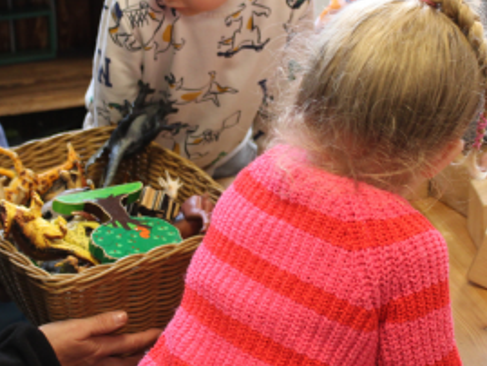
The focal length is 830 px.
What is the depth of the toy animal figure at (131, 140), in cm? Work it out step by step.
Edge pixels: (162, 95), (102, 186)
Real span: about 16.5 cm
Span in the image = sqrt((162 - 102)^2 + (186 - 95)^2) = 109 px
Depth = focal length * real span / span in the image = 830 * 16.5 / 109 = 125.6 cm
